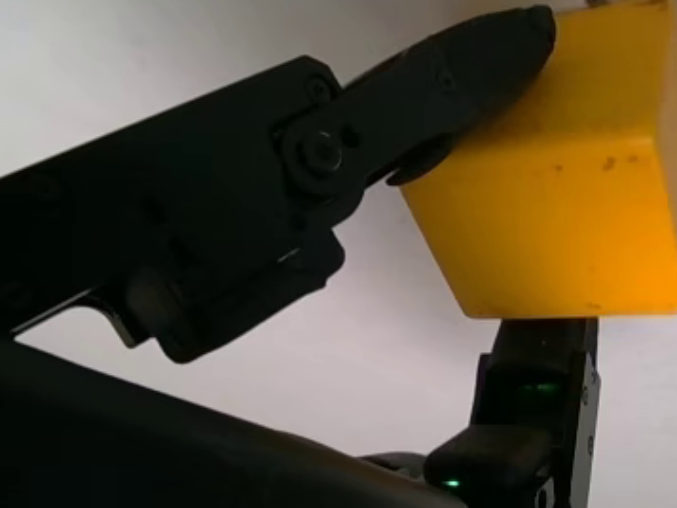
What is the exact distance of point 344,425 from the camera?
1.349ft

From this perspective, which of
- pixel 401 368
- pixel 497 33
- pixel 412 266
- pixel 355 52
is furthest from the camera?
pixel 401 368

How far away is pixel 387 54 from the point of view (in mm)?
178

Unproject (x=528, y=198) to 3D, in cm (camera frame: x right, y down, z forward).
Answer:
(3.2, -0.9, 12.5)

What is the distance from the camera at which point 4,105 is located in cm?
23.4

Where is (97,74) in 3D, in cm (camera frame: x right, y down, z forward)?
(-6.4, -4.8, 21.2)

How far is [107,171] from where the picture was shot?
8.1 cm

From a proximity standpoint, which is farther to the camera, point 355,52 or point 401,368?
point 401,368

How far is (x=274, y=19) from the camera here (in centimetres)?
17.9

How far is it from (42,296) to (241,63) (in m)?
0.128

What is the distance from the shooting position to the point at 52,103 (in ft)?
0.748

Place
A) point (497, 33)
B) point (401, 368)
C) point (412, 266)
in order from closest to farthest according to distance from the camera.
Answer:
1. point (497, 33)
2. point (412, 266)
3. point (401, 368)

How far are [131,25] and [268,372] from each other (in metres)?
0.216

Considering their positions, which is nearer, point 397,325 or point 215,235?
point 215,235

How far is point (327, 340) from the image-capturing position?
12.84 inches

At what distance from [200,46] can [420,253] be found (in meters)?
0.097

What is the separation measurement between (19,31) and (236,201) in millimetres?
146

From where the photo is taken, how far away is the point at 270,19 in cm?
18.0

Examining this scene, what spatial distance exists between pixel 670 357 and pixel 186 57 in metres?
0.195

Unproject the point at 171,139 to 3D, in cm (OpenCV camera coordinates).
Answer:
(-1.8, -1.2, 8.5)

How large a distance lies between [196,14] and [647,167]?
0.117 metres

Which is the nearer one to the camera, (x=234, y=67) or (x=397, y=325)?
(x=234, y=67)

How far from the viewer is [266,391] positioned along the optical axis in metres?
0.400
